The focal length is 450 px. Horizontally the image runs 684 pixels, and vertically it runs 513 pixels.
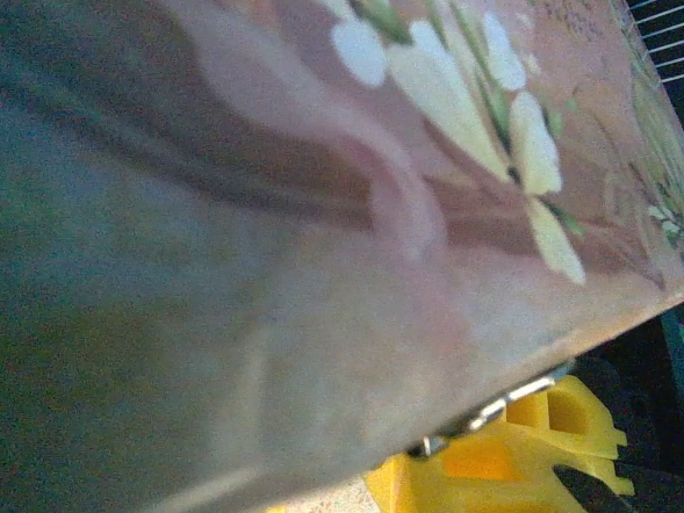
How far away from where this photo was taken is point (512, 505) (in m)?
0.057

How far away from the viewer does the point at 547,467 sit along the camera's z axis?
0.062 m

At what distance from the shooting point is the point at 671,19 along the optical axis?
513mm

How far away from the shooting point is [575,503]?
0.181 ft

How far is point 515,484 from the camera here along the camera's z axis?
59mm

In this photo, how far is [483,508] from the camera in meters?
0.058

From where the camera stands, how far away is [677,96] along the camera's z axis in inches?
20.55
